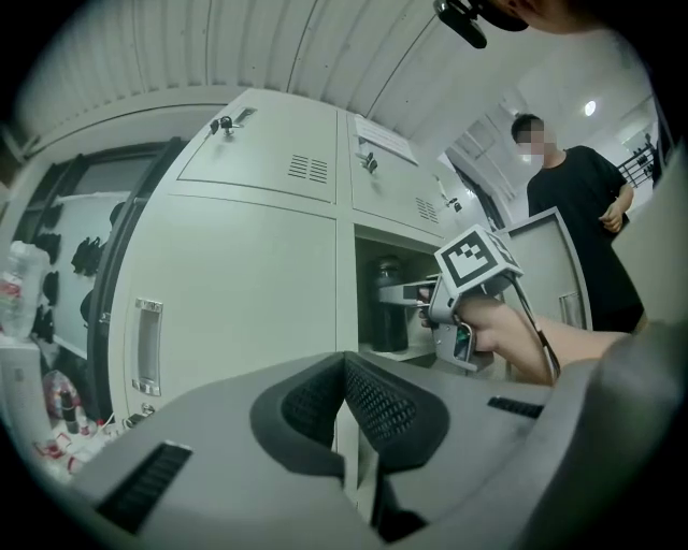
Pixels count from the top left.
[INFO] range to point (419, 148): 52.9 centimetres
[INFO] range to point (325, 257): 22.4 centimetres
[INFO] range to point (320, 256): 22.2 centimetres
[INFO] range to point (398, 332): 31.3 centimetres
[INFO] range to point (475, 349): 16.3 centimetres
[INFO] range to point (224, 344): 14.6 centimetres
